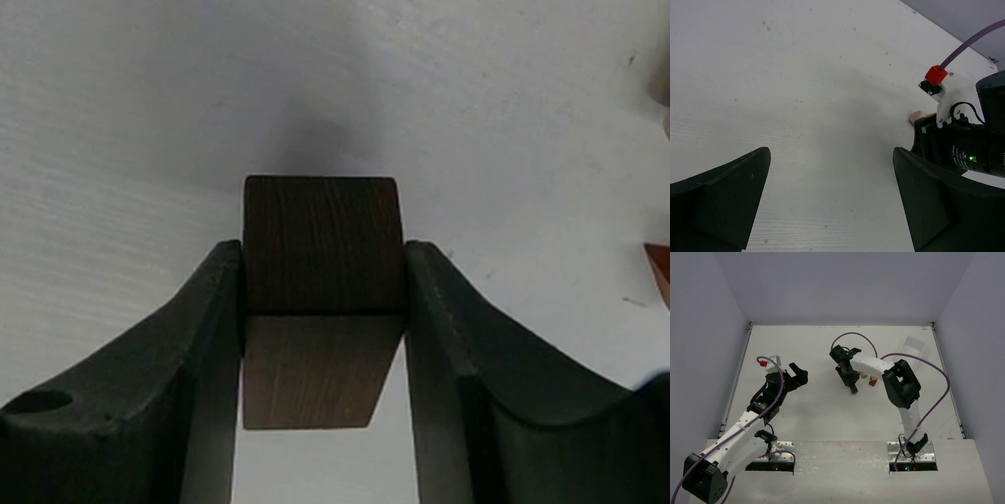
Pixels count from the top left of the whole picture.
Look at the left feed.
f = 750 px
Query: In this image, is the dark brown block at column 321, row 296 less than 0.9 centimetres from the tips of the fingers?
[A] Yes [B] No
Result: [B] No
